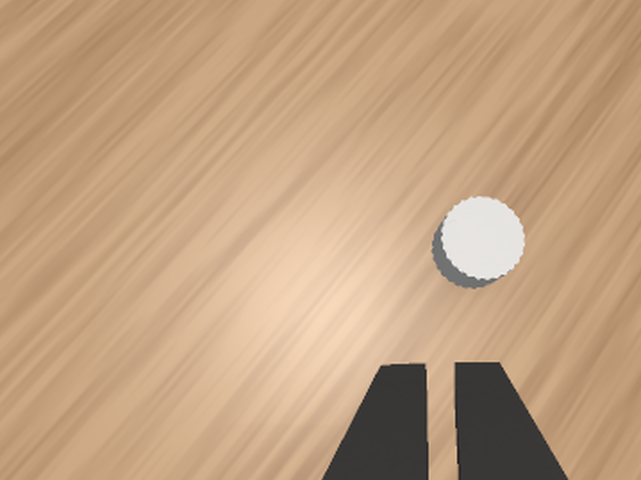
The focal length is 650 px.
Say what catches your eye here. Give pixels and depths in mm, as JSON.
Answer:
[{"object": "cap", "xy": [477, 243], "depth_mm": 123}]

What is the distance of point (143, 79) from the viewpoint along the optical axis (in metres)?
0.14

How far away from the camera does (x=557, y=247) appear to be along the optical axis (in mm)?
135

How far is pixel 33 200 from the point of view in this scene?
137 mm

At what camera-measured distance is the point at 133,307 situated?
0.13 metres

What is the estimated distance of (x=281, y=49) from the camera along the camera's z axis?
0.14 m

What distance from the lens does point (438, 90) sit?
5.63 inches
